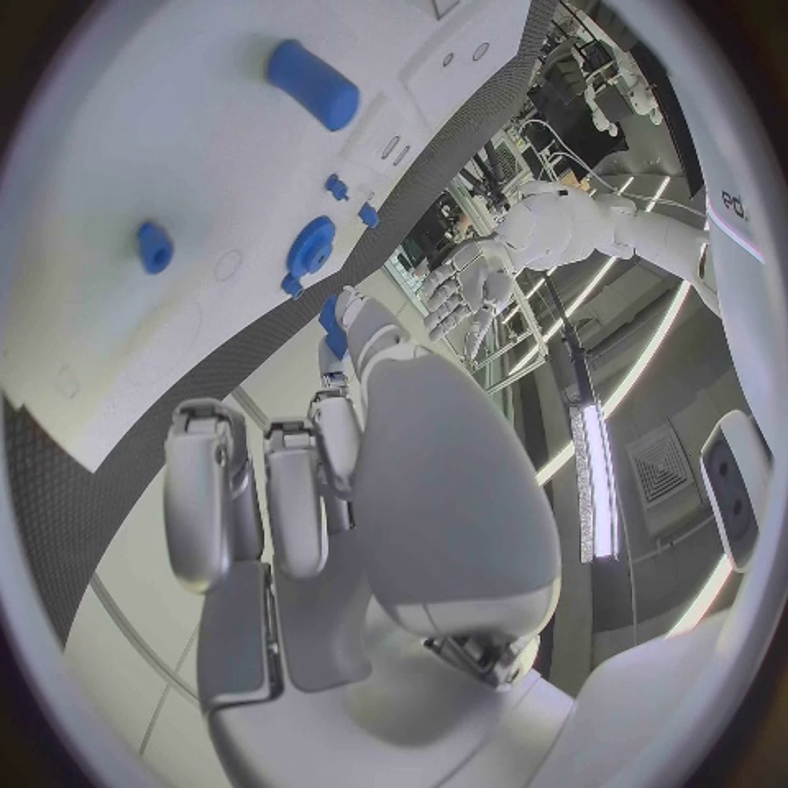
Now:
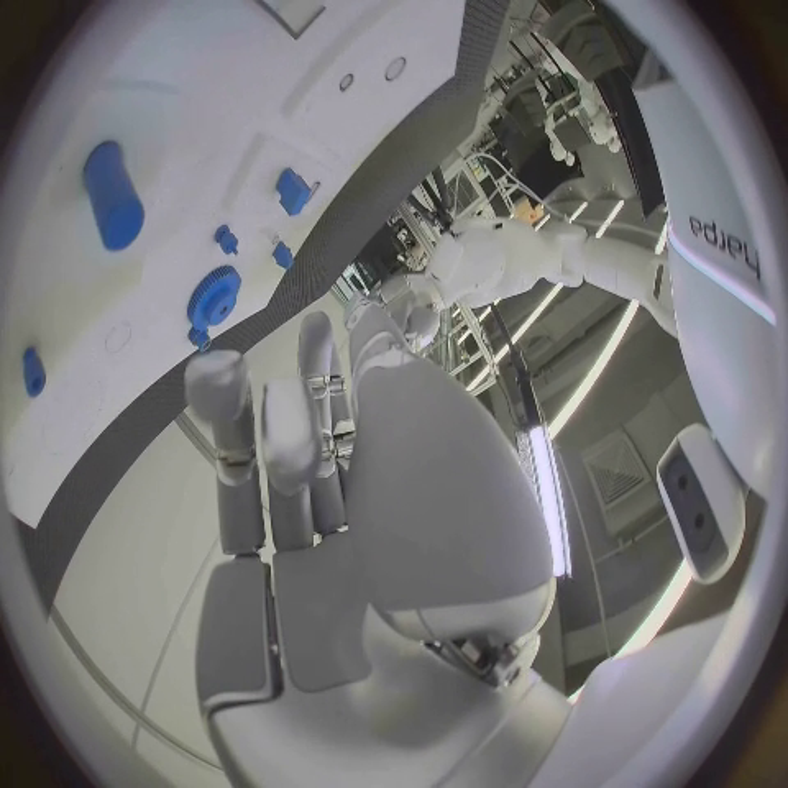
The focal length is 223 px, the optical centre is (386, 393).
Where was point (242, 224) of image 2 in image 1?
[348, 176]
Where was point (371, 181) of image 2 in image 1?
[441, 152]
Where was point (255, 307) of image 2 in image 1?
[333, 268]
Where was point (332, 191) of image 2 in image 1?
[413, 156]
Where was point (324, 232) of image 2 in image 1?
[397, 198]
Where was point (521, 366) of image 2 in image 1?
[575, 342]
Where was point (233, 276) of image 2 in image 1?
[330, 227]
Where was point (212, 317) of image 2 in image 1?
[311, 265]
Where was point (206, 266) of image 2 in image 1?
[311, 214]
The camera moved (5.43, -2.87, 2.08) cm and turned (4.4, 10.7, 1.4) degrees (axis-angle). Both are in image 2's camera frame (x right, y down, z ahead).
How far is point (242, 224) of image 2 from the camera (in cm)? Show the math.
Same point in image 1: (348, 176)
Lens distortion: too large to triangulate
Depth by eye ≈ 14.9 cm
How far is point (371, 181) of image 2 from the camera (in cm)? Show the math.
Same point in image 1: (441, 152)
Lens distortion: too large to triangulate
Depth by eye ≈ 30.8 cm
